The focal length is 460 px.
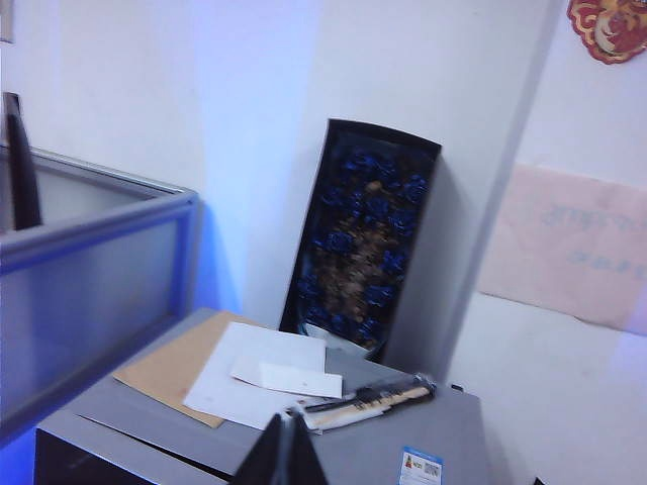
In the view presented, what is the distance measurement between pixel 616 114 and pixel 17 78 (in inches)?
49.00

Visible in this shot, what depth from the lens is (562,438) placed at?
76.4 centimetres

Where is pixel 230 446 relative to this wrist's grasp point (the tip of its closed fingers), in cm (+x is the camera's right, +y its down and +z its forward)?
(-9.1, 17.1, 37.3)

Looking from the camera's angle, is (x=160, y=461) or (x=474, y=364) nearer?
(x=160, y=461)

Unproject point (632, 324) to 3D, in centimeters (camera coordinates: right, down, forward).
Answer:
(45.8, 12.7, 69.7)

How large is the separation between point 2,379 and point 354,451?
0.493m

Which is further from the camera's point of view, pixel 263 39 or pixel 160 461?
pixel 263 39

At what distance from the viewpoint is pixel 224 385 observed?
0.554 meters

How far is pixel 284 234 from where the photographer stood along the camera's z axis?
1.002 metres

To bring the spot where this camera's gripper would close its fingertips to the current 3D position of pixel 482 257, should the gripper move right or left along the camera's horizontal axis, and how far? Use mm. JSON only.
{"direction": "right", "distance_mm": 257}

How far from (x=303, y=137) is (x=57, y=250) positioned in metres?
0.494

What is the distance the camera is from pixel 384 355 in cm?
86.1

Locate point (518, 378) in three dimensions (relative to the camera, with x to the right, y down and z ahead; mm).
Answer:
(311, 227, 761)

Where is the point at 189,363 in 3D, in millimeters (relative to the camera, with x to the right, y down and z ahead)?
(-176, 154, 581)

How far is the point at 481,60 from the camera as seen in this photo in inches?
32.77

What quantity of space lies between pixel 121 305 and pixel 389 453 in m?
0.579

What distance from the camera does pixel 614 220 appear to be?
67.3 centimetres

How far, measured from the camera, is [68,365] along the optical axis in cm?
75.4

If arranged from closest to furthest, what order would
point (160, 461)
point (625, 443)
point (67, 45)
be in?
point (160, 461), point (625, 443), point (67, 45)

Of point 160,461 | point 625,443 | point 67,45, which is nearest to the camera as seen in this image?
point 160,461

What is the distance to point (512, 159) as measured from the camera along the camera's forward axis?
0.709 m

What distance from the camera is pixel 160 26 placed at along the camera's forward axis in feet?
3.176

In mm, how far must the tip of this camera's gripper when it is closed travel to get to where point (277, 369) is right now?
531

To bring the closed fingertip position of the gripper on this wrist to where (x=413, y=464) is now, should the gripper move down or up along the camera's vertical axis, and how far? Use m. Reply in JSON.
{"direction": "down", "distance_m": 0.205}

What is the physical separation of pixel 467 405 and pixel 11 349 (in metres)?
0.631

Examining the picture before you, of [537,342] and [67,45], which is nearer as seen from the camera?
[537,342]

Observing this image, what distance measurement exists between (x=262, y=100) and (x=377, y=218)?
1.146 feet
